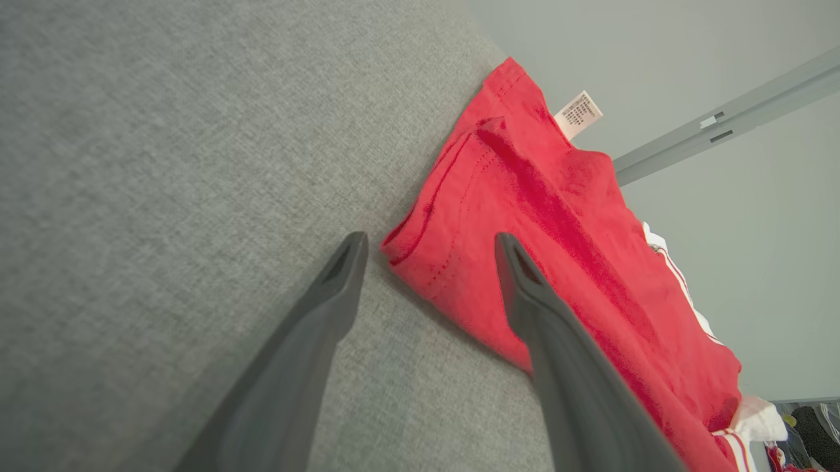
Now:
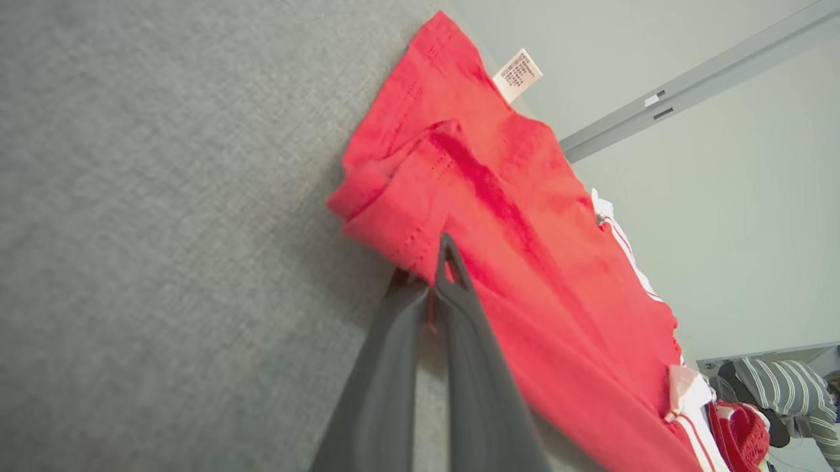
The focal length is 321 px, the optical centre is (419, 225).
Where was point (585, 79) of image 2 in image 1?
[633, 101]
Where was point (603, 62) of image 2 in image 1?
[653, 83]
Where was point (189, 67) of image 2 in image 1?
[205, 165]
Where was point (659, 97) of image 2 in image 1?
[716, 119]
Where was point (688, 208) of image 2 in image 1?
[749, 237]
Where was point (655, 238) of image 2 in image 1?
[712, 268]
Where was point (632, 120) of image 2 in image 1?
[686, 143]
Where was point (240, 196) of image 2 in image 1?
[254, 313]
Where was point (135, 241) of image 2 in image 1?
[136, 385]
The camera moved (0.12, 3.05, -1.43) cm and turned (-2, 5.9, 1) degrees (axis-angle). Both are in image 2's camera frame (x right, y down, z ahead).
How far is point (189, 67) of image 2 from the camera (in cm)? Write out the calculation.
Match in image 1: (205, 165)
Lens distortion: small
Corrected for the turn = (205, 165) rotated by (2, -5.9, -1) degrees = (150, 152)
Parallax in y = 152 - 67 = 85 px
Pixels from centre = 152 - 225 = -73 px
Depth = (focal length * move down - pixels from centre * move ahead) / parallax = (321 * 3.05 - (-73) * (-1.43)) / 85 = (979.05 - 104.39) / 85 = 874.66 / 85 = 10.3 cm
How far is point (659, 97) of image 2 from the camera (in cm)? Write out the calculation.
Match in image 1: (716, 119)
Lens distortion: too large to triangulate
Depth: about 59.9 cm
